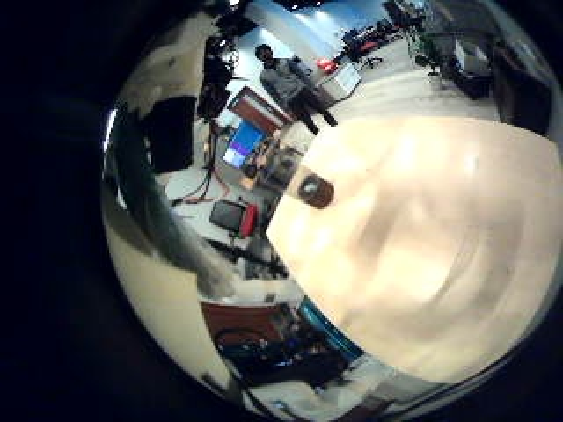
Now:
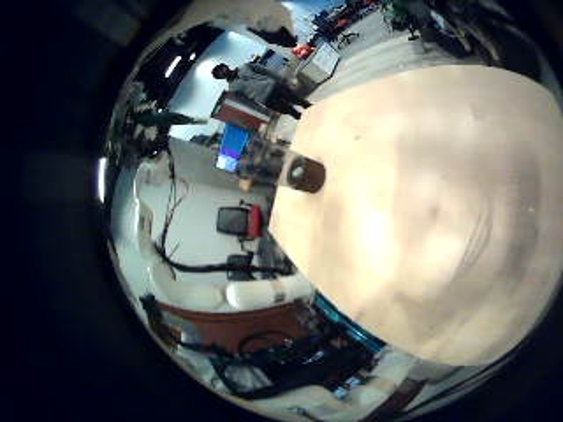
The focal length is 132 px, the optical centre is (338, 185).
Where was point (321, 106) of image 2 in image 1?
[338, 130]
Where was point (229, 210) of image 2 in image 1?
[226, 204]
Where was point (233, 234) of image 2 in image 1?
[224, 228]
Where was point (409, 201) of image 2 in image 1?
[402, 234]
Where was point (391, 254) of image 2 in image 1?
[380, 275]
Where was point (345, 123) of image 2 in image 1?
[359, 154]
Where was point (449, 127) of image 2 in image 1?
[447, 177]
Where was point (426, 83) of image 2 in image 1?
[436, 132]
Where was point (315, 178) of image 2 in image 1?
[324, 197]
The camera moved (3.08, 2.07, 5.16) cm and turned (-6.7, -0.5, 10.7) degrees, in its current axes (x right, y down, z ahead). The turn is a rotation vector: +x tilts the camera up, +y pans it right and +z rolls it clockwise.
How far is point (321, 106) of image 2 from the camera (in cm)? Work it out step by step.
Match in image 1: (338, 130)
Lens distortion: too large to triangulate
Depth by eye ≈ 59.0 cm
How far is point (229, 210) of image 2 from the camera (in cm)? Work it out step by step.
Match in image 1: (226, 204)
Lens distortion: too large to triangulate
Depth by eye ≈ 170.9 cm
